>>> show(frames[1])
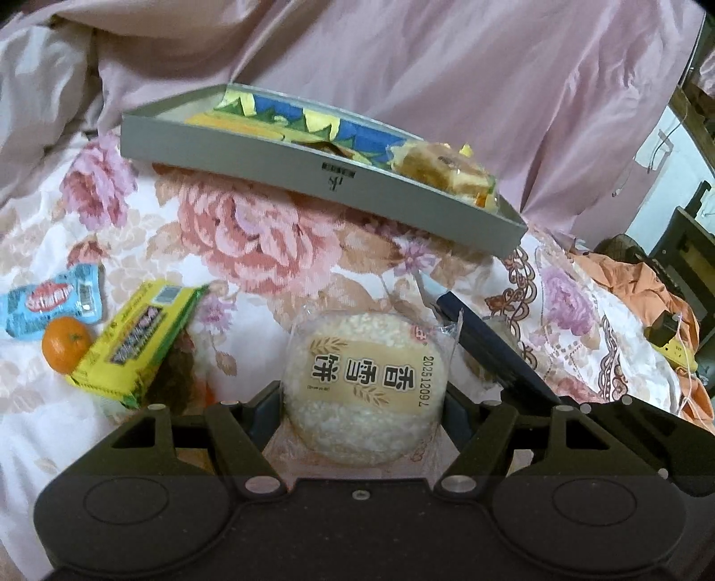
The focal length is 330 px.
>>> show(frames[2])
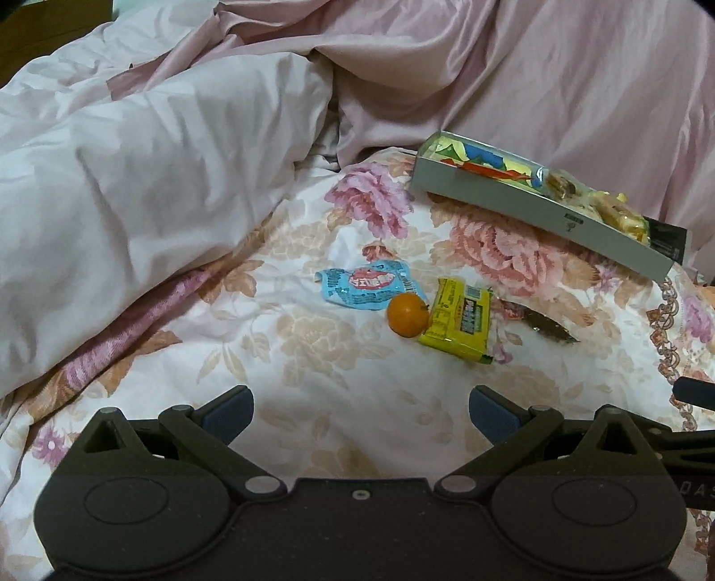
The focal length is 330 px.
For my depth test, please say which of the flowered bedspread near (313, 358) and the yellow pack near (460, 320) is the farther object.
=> The yellow pack, I'd say.
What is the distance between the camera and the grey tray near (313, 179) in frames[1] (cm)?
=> Maybe 22.4 cm.
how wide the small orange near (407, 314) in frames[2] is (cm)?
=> It measures about 3.4 cm.
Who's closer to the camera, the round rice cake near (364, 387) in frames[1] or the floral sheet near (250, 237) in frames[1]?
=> The round rice cake.
